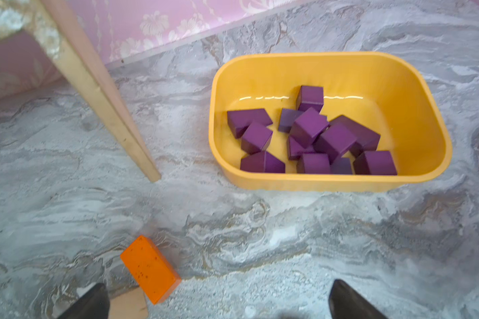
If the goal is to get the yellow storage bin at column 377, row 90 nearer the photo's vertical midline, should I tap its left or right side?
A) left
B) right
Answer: B)
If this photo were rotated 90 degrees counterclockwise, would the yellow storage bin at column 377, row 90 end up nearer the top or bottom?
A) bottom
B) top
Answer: B)
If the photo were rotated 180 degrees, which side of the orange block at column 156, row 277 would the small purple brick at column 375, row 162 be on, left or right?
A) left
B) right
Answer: A)
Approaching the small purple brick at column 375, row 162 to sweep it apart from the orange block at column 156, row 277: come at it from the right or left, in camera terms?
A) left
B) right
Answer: A)
